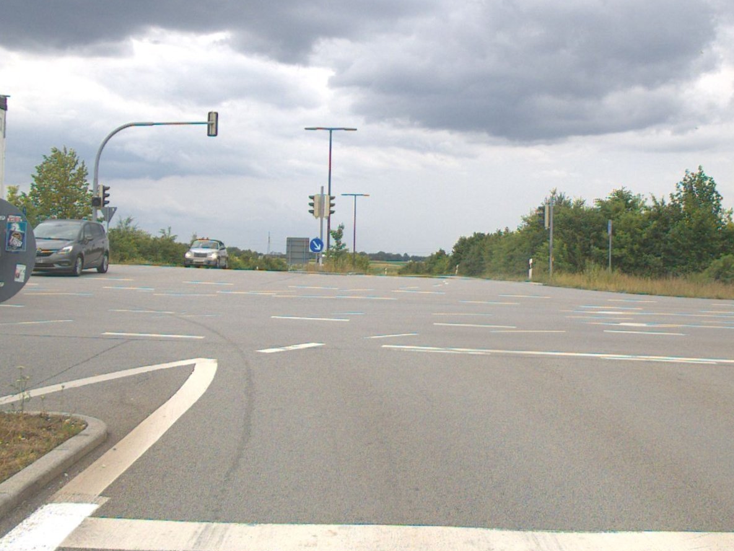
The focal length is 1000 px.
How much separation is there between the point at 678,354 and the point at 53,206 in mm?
40454

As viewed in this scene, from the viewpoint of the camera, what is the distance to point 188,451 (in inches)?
283

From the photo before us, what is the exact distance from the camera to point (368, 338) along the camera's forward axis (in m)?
15.0

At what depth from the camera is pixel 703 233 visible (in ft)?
147

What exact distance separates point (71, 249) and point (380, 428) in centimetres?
2361

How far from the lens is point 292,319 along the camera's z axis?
17.7m

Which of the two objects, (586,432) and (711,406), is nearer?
(586,432)

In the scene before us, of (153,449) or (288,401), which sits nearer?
(153,449)

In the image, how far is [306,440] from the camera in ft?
25.0

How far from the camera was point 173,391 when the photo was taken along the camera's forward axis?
380 inches

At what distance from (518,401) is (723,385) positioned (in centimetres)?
277

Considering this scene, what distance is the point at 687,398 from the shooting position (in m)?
10.1

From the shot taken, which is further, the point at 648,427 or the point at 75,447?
the point at 648,427

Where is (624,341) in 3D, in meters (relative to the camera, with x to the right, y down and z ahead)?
(4.07, 0.99, 15.76)

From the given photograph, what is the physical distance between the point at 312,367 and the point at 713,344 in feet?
24.0

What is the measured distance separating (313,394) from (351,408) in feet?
2.81

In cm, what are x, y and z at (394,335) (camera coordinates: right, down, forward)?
(43, 88, 1560)

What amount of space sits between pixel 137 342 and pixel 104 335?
2.47 feet

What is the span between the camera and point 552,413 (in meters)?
9.07

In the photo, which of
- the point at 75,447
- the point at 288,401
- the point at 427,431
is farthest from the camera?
the point at 288,401

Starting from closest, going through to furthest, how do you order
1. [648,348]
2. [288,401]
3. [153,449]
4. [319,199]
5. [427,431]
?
1. [153,449]
2. [427,431]
3. [288,401]
4. [648,348]
5. [319,199]

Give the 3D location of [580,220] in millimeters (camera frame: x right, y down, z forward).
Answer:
(10400, -2559, 48418)

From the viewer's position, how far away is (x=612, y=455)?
24.2ft
